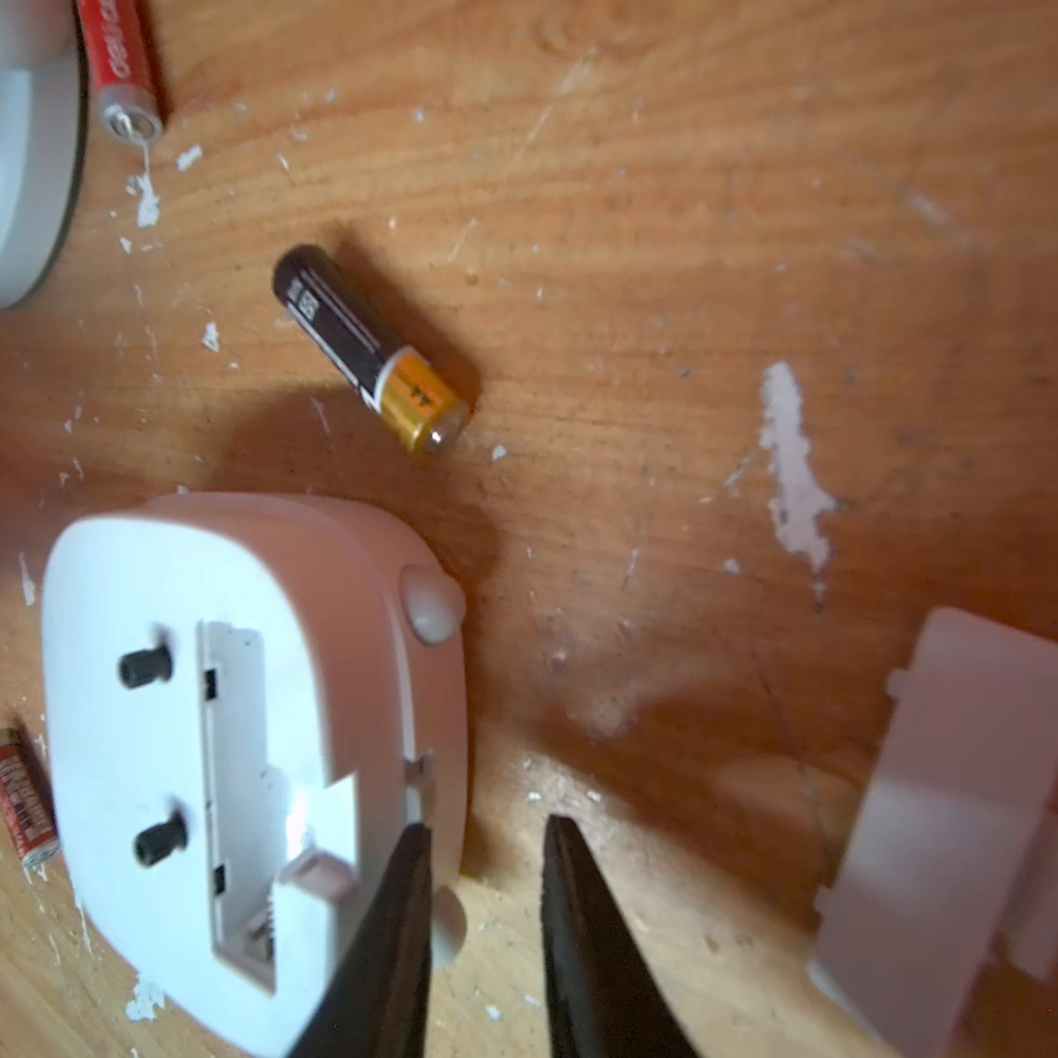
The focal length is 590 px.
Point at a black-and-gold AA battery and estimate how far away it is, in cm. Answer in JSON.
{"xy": [400, 387], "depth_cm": 10.7}
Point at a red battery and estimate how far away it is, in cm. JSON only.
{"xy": [1, 758], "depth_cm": 22.3}
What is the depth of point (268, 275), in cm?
14.1
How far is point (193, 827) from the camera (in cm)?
11.0
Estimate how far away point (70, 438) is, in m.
0.195
